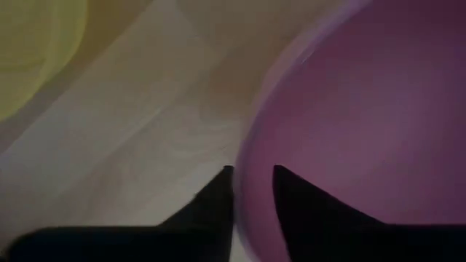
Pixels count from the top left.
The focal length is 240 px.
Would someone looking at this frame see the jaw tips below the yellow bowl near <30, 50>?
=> Yes
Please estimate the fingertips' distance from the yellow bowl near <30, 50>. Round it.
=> Roughly 13 centimeters
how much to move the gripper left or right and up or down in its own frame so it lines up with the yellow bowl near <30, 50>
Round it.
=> 11 centimeters to the left, 5 centimeters up
